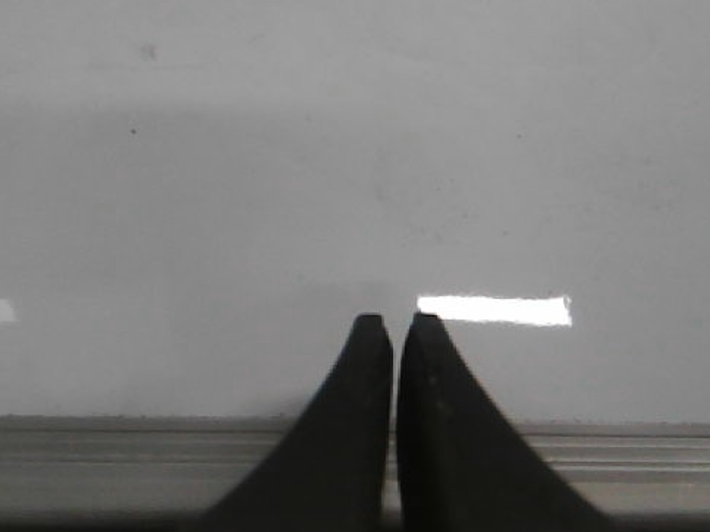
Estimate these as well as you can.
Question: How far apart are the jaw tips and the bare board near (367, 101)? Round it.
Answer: My estimate: 7 centimetres.

